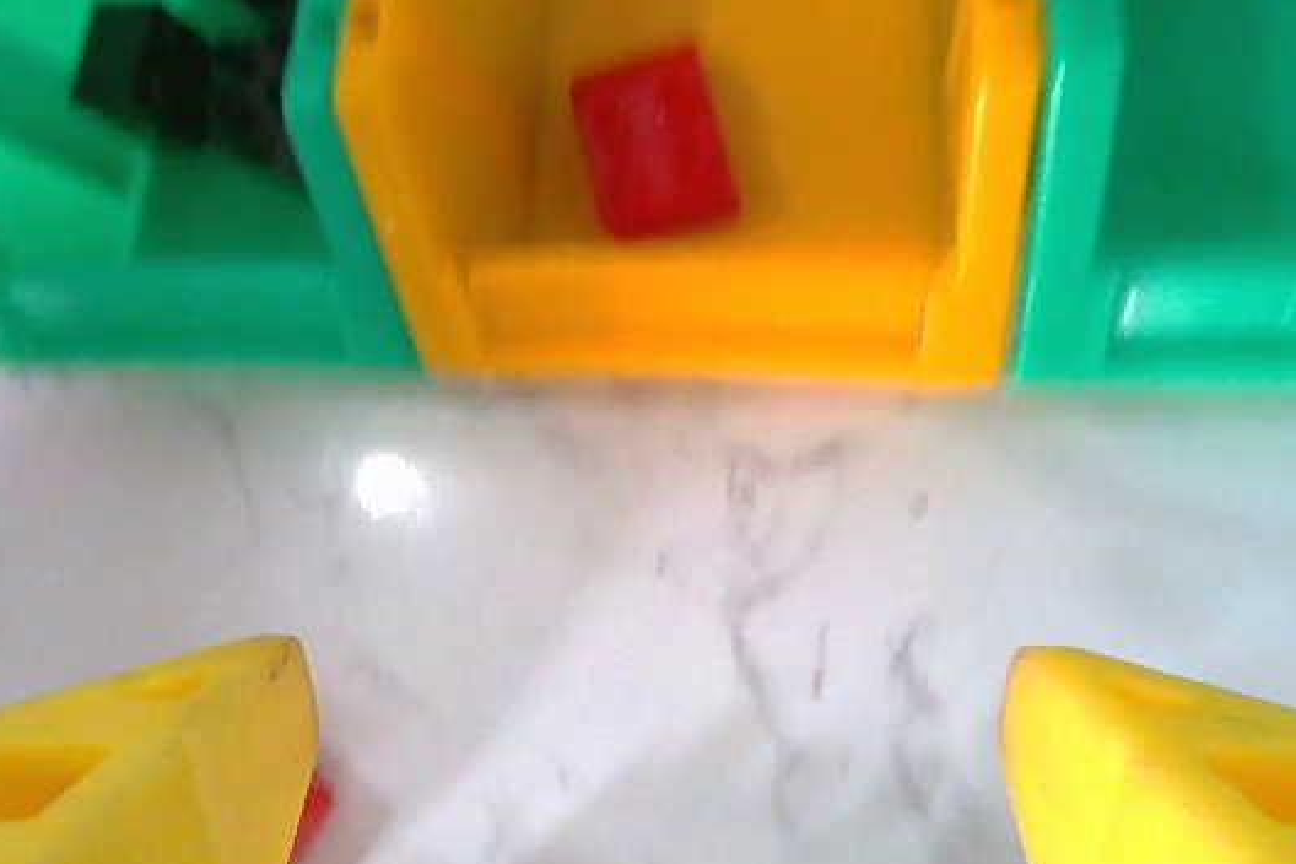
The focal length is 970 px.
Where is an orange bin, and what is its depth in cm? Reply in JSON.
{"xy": [678, 300], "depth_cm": 19.0}
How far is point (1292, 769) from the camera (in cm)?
7.0
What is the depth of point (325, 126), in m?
0.18
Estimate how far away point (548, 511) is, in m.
0.23
